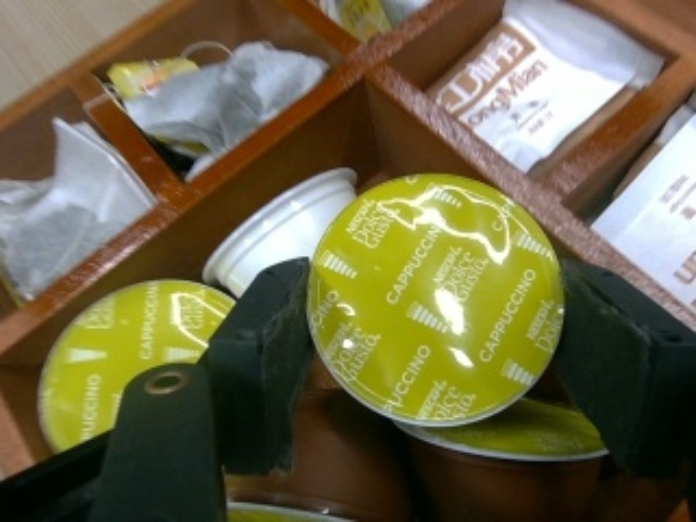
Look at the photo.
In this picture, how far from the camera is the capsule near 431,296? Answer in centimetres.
8.2 cm

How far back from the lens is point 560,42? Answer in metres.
0.138 m

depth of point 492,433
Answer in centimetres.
8.3 cm

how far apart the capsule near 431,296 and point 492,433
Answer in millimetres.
27 mm

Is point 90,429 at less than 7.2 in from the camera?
yes

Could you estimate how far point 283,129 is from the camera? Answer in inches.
5.0 in

